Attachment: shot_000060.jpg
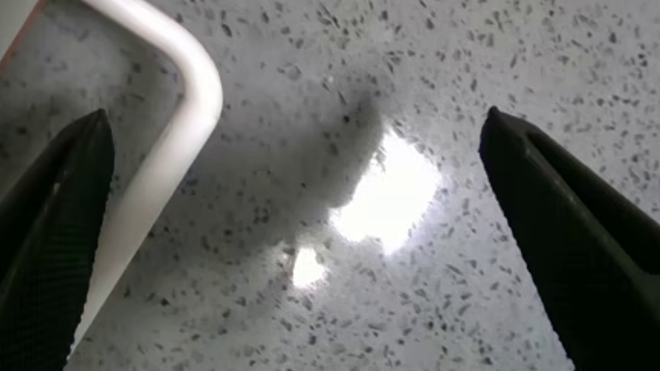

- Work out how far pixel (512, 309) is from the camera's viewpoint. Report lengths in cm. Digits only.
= 18.9
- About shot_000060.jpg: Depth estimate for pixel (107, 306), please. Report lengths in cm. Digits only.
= 14.5
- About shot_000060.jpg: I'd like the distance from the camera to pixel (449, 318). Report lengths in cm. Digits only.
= 18.2
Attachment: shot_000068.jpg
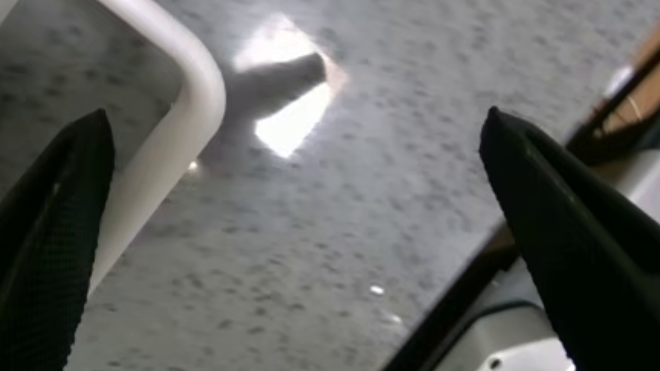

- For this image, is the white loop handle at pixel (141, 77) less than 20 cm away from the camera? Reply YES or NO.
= YES
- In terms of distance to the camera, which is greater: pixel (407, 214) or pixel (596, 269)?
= pixel (407, 214)
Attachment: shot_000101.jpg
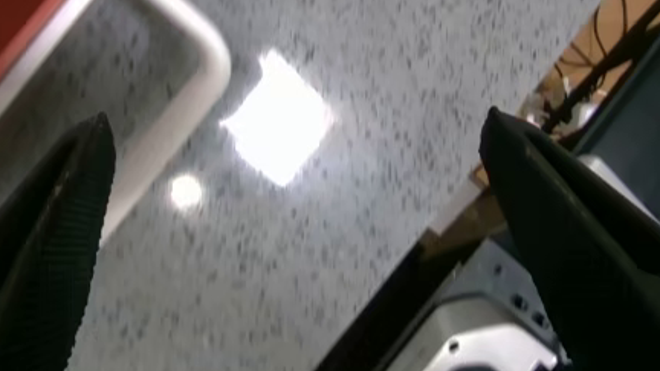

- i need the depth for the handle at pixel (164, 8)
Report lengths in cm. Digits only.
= 13.9
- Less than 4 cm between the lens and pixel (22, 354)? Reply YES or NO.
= NO
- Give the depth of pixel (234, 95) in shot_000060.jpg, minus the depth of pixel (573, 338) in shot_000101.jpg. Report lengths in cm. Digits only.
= 4.9
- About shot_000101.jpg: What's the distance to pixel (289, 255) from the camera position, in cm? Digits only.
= 22.9
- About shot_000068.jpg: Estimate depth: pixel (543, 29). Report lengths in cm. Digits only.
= 19.3
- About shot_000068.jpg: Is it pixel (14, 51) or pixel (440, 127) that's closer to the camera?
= pixel (14, 51)
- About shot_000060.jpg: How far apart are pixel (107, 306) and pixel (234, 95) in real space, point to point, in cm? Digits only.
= 7.5
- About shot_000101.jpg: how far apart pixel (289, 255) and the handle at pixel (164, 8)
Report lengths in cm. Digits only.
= 12.7
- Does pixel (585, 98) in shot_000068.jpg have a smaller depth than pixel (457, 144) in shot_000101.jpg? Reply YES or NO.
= YES
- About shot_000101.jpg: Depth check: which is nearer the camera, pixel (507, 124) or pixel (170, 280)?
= pixel (507, 124)
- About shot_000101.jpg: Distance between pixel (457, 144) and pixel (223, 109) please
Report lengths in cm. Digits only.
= 12.0
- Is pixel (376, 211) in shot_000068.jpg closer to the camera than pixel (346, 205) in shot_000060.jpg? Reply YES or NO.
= NO
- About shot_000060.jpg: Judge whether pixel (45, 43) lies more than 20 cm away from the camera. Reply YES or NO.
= NO
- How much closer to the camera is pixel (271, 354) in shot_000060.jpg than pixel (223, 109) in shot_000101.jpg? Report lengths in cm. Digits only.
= 2.9
